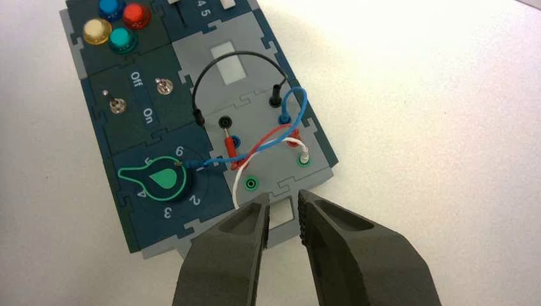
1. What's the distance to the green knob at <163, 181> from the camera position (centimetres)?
24.8 centimetres
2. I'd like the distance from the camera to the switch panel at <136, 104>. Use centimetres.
28.9 centimetres
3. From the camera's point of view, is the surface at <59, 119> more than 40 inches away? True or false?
false
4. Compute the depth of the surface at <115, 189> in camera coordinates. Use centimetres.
26.8 centimetres
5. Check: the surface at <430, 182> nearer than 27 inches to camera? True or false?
true
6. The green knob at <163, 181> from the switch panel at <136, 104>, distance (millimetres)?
98 millimetres
